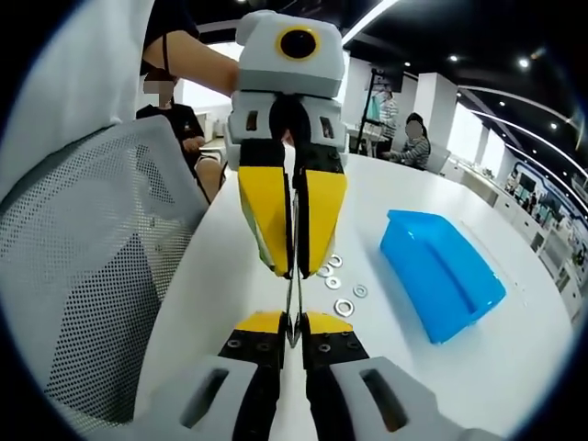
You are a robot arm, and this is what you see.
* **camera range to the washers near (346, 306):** 16.5cm.
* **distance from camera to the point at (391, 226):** 21.7cm.
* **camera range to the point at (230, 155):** 9.7cm.
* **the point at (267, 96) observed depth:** 11.7cm.
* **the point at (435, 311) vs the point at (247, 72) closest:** The point at (247, 72).
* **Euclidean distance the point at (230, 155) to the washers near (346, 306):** 15.7cm.
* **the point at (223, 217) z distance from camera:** 25.8cm.
